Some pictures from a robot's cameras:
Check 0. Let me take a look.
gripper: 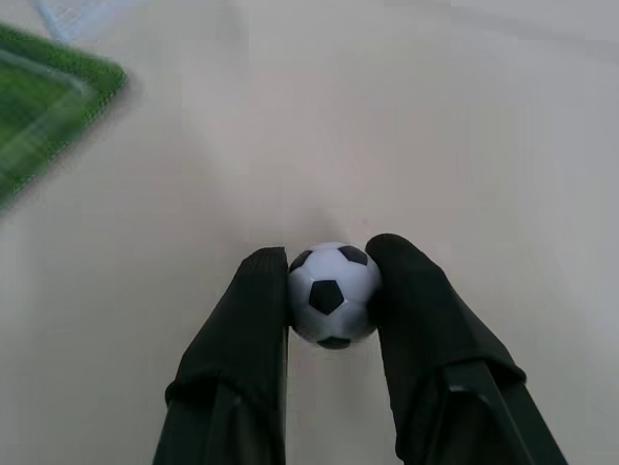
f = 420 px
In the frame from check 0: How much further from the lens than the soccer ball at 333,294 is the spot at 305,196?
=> 2.4 inches
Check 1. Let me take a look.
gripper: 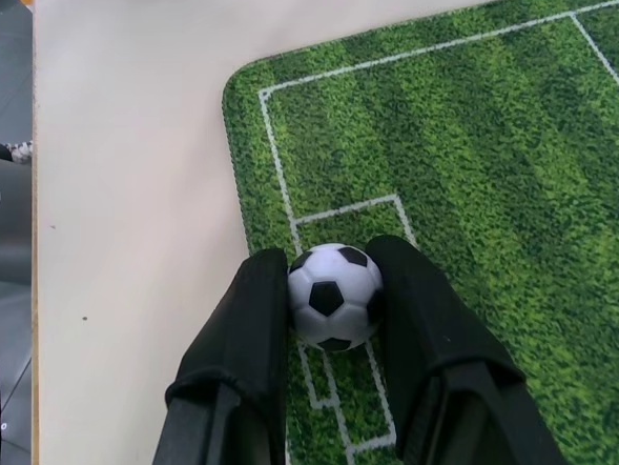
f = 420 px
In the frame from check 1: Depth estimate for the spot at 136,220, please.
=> 4.9 inches
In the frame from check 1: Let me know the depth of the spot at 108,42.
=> 6.1 inches
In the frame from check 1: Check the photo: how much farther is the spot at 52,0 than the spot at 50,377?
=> 2.4 inches
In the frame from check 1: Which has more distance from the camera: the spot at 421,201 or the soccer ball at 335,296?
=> The spot at 421,201
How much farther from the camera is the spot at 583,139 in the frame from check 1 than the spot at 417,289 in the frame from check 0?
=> 1.8 inches
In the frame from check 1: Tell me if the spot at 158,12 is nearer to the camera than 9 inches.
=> Yes
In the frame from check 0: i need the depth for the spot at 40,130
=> 6.3 inches
